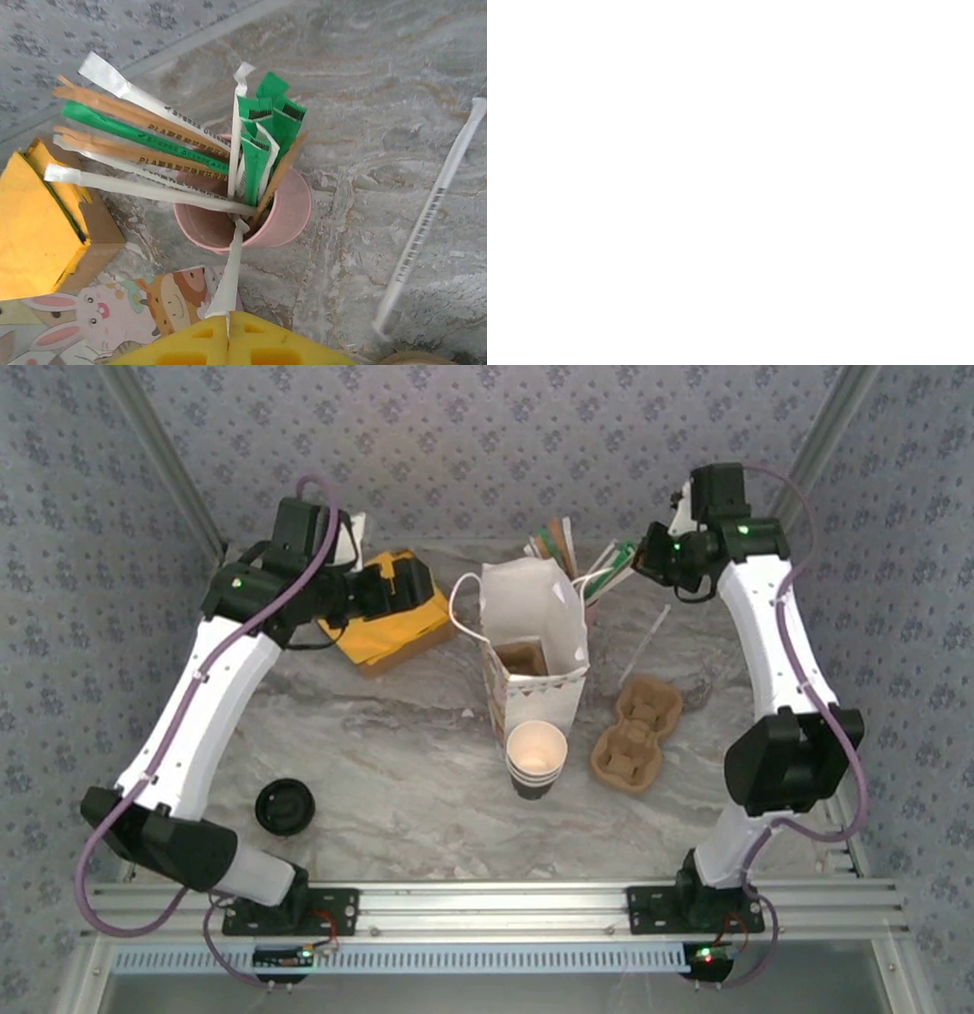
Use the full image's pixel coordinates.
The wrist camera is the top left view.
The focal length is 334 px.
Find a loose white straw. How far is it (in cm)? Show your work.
Pixel: (428, 222)
Edge pixels: (377, 333), (481, 97)
Apparent size = √((481 - 377)² + (333 - 97)²) = 258 px
Actual size ≈ 22.8 cm
Depth = focal length · actual size / apparent size = 334 · 22.8 / 258 = 29.5 cm
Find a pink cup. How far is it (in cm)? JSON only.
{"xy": [287, 218], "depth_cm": 28.5}
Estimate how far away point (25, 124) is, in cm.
61.5
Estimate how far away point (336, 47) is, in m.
0.348
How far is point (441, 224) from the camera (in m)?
0.290
